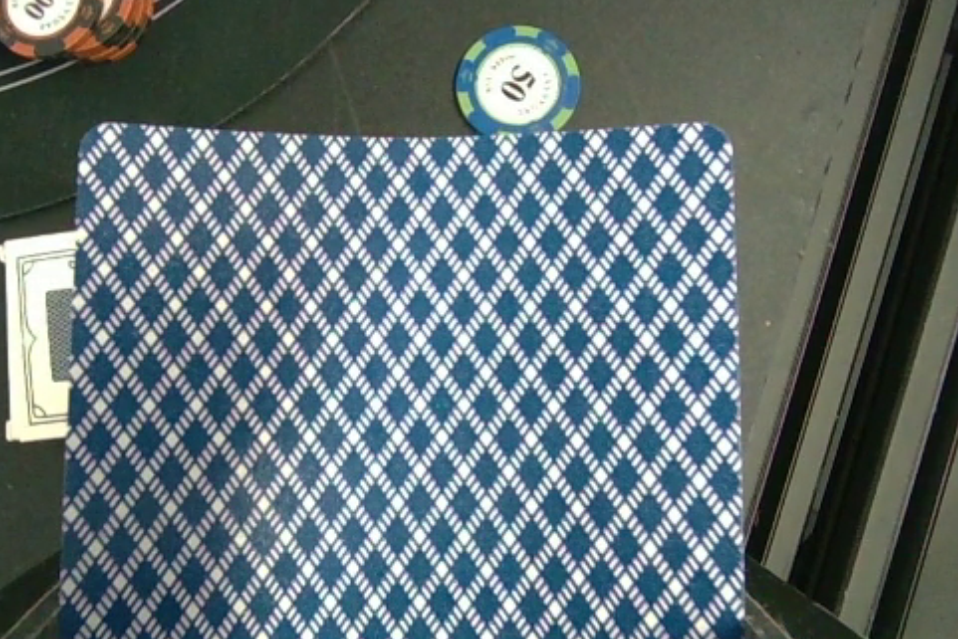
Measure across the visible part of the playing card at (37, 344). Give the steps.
Actual span ≈ 6.3 cm
Endpoints: (37, 237), (37, 438)
Span in pixels = 438 - 237 = 201 px
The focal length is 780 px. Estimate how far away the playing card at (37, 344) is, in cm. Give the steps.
Depth = focal length × actual span / span in pixels = 780 × 6.3 / 201 = 24.4 cm
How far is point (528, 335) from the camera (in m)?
0.071
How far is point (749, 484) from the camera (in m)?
0.243
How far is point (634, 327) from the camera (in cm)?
7.0
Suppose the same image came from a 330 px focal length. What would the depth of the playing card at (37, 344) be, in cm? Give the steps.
Depth = focal length × actual span / span in pixels = 330 × 6.3 / 201 = 10.3 cm
